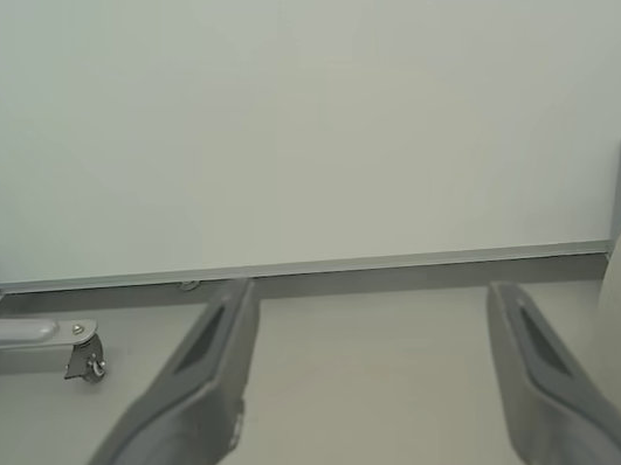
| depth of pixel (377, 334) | 776mm. |
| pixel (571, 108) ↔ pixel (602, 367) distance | 317mm. |
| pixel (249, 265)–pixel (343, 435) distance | 291mm. |
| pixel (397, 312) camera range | 804mm. |
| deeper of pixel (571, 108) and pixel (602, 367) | Pixel (571, 108). |
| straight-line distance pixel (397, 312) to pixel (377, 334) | 50mm. |
